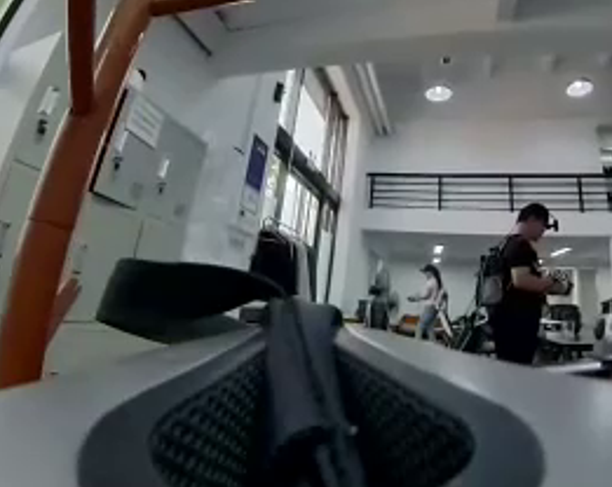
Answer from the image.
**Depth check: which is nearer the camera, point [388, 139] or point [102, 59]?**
point [102, 59]

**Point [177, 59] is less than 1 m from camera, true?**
Nope.

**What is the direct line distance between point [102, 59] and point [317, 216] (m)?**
5.54

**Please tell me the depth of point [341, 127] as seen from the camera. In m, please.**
6.66

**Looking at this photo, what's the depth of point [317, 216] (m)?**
5.73

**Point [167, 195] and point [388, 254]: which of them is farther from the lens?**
point [388, 254]

